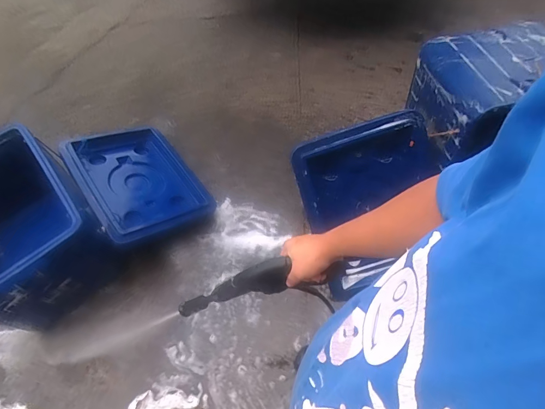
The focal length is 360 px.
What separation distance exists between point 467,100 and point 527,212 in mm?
1054

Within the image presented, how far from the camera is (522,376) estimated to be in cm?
14.7

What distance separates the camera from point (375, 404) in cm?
23.3

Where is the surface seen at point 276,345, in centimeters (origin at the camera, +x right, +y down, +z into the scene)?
(1.6, 54.8, 139.7)

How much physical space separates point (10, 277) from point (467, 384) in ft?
4.51

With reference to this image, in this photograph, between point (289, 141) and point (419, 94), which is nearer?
point (419, 94)

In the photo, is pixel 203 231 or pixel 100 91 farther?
pixel 100 91

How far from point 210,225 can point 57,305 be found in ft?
2.24

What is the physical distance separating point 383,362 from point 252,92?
2.03m

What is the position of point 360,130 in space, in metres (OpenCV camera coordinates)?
(0.298, -0.252, 1.217)

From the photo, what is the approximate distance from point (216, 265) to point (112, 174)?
0.63 m

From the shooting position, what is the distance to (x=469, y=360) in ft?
0.56

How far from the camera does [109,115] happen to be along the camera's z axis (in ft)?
6.97

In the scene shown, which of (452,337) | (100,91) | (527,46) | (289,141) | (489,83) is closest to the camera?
(452,337)

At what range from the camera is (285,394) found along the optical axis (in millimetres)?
1301

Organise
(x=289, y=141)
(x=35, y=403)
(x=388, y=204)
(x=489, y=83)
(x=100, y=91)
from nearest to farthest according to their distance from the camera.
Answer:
(x=388, y=204) → (x=489, y=83) → (x=35, y=403) → (x=289, y=141) → (x=100, y=91)

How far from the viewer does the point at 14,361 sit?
4.632 ft

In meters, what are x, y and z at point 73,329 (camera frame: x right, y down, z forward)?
(-0.799, 0.500, 1.441)

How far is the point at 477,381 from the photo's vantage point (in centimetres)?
16.4

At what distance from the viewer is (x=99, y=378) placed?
4.520 feet

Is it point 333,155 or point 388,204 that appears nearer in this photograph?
point 388,204

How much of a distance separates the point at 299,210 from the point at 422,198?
1.24 metres

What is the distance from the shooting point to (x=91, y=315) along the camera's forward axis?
1.45m
